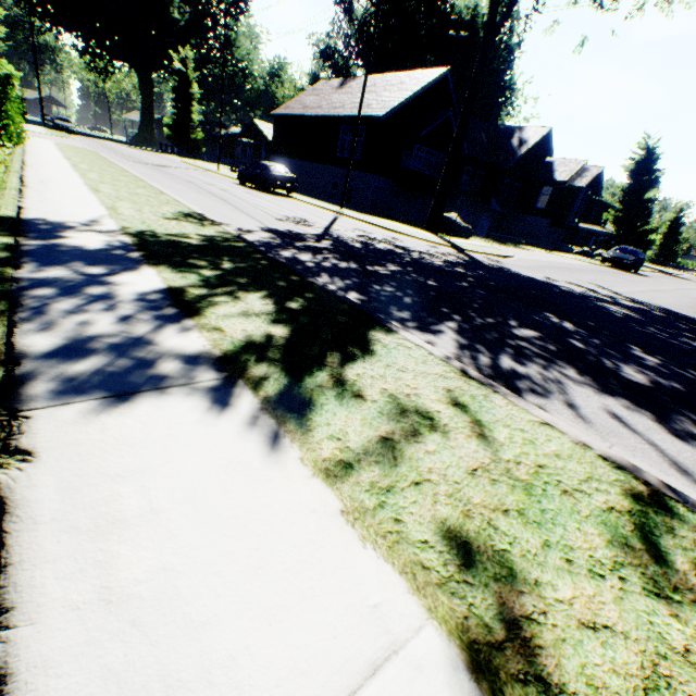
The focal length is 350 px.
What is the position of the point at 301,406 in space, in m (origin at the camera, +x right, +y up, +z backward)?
(-0.30, -0.38, -2.25)

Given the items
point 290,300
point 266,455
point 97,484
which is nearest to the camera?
point 97,484

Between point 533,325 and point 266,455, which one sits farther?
point 533,325

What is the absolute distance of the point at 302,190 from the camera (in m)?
31.5

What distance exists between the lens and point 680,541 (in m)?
1.87

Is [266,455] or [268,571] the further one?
[266,455]

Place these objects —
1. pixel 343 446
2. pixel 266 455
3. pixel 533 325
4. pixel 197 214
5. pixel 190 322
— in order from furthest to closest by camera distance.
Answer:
pixel 197 214 > pixel 533 325 > pixel 190 322 > pixel 343 446 > pixel 266 455

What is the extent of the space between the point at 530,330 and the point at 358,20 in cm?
5996

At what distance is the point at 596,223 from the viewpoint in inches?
2168

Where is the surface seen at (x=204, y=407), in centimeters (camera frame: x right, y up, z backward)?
(-85, -35, -206)

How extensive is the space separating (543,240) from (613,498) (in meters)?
40.1

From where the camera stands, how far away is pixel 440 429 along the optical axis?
235 centimetres

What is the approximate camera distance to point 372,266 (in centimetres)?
739

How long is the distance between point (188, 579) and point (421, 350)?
275 cm

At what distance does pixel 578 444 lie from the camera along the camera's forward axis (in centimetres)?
254

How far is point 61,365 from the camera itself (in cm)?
212

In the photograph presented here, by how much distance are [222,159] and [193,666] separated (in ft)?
236

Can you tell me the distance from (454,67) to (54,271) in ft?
160

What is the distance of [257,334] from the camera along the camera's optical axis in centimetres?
307

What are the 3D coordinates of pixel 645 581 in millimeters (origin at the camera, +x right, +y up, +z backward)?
(1365, -1070, -1597)

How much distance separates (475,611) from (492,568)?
229 mm

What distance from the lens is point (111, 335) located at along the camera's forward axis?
8.39ft

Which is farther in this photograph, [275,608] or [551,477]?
[551,477]
